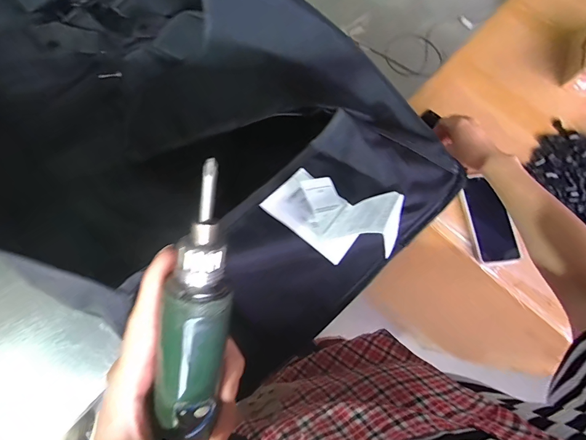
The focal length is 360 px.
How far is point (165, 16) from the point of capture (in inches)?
17.83

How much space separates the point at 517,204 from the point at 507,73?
424 millimetres

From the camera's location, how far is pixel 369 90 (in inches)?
16.01

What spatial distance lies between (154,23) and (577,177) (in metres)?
0.77

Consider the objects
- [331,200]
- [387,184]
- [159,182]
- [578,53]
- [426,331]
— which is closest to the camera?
[331,200]

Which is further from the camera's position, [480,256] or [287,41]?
[480,256]

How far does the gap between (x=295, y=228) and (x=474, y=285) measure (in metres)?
0.57

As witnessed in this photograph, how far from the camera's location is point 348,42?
403 mm

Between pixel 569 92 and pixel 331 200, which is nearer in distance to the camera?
pixel 331 200

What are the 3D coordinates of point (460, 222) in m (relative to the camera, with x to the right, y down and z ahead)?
(0.301, 0.005, 0.652)

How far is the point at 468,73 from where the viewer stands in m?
0.75

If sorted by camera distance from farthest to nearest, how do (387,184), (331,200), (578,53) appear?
(578,53) → (387,184) → (331,200)

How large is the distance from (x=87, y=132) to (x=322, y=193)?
0.919 feet

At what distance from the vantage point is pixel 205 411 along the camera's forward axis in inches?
8.33

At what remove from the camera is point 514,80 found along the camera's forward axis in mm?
764

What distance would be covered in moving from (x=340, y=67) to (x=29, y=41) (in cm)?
38.0

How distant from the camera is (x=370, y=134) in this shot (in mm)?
334

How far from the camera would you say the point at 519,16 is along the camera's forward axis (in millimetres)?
780

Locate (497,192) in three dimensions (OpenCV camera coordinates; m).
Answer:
(0.300, -0.040, 0.532)

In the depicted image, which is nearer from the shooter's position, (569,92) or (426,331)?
(569,92)

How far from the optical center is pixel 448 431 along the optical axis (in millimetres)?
244

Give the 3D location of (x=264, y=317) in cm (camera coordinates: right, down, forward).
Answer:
(-2.4, 7.9, 28.9)

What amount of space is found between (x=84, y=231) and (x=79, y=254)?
0.02 metres
